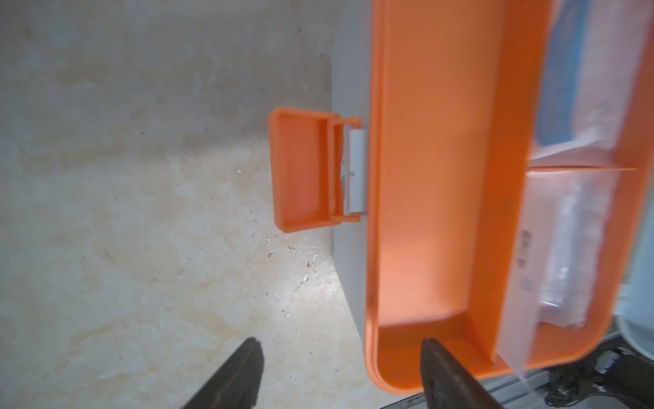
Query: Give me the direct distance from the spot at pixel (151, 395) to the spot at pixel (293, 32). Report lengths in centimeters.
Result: 34.7 cm
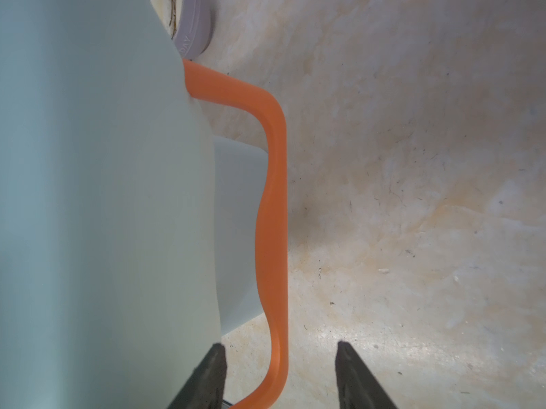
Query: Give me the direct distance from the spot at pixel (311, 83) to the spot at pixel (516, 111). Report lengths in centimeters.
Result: 17.6 cm
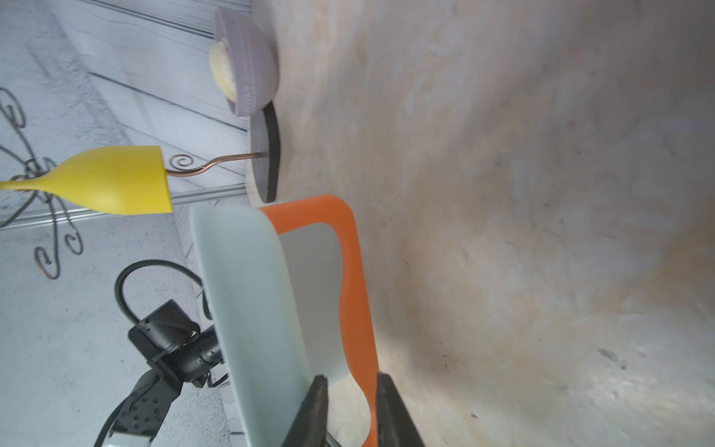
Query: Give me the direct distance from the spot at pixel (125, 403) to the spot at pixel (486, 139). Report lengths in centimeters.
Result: 52.7 cm
